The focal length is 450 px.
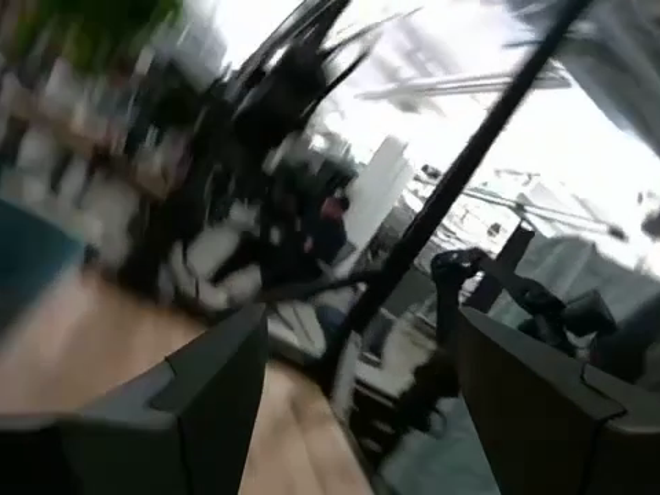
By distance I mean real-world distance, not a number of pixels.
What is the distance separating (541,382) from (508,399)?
0.039ft

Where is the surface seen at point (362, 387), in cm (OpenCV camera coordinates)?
(6.5, 28.1, 89.4)

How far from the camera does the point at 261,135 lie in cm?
47.5

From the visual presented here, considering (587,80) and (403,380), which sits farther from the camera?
(587,80)

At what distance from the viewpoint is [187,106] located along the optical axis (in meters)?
0.45

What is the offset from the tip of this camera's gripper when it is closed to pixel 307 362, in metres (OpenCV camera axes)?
(-0.052, 0.194, 0.720)

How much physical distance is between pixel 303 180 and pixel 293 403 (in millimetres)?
355

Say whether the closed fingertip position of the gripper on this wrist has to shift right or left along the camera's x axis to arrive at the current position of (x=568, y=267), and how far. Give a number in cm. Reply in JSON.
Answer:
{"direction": "right", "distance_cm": 135.5}

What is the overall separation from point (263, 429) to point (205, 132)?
0.36m

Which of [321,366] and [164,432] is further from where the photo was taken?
[321,366]

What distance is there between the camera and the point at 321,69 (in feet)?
1.64

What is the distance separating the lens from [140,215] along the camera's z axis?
658 mm

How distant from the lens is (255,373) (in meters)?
0.09

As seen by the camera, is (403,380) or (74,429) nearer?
(74,429)

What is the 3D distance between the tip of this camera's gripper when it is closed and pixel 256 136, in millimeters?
400

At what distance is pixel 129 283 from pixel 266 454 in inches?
13.18

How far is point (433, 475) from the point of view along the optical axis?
8.487ft

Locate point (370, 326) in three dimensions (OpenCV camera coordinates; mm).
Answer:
(75, 146, 820)

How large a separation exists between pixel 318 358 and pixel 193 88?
0.54 m

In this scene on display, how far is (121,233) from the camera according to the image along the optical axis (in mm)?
728

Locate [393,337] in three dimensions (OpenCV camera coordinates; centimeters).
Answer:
(53.6, 75.5, 373.4)

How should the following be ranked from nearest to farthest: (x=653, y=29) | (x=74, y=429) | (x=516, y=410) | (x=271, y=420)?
(x=74, y=429) → (x=516, y=410) → (x=271, y=420) → (x=653, y=29)

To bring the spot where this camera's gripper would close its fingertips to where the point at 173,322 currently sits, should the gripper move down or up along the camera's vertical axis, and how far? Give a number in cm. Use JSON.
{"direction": "down", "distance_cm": 9.2}

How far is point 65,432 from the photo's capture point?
3.4 centimetres

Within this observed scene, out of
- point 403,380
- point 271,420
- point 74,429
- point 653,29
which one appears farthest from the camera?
point 653,29

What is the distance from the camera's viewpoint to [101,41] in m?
0.55

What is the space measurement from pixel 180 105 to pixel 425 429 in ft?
2.63
